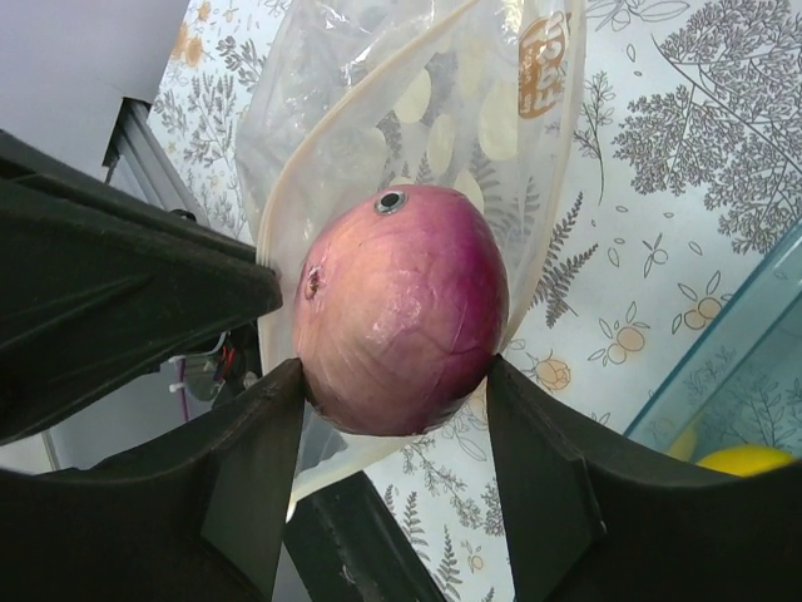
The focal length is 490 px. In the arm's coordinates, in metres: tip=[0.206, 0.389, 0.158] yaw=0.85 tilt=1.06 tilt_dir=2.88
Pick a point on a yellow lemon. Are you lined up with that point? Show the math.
Yellow lemon: at (744, 460)
Spot straight below the gripper: (396, 369)
Gap right in the image: about 0.079 m
Gap up in the image: about -0.038 m
Image right, in the arm's axes = (cos(yaw), sin(yaw)) = (cos(0.85), sin(0.85)) = (0.660, 0.751)
Image up, in the arm's axes = (-sin(yaw), cos(yaw)) = (-0.751, 0.660)
Move = gap right * image right + gap up * image up = 0.079 * (0.660, 0.751) + (-0.038) * (-0.751, 0.660) = (0.081, 0.034) m
Goal = tip + move = (0.206, 0.389) + (0.081, 0.034) = (0.287, 0.423) m
Length of the move = sqrt(0.081^2 + 0.034^2) = 0.088 m
Lined up (within 0.02 m)? 0.088 >= 0.02, so no
